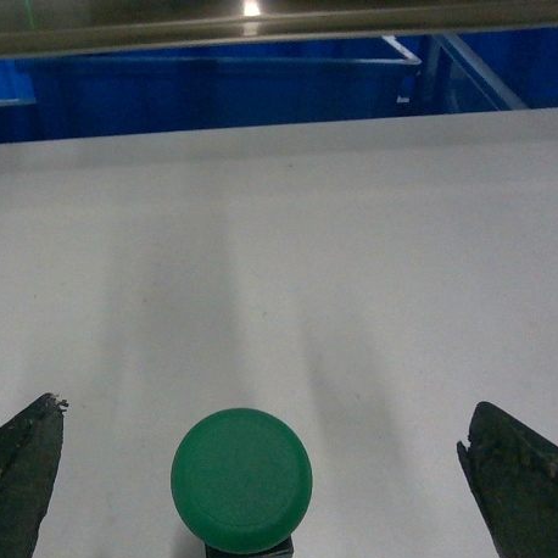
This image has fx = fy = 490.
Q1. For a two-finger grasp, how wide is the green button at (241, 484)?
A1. 3.7 centimeters.

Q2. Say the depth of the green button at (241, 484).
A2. 12.8 centimeters.

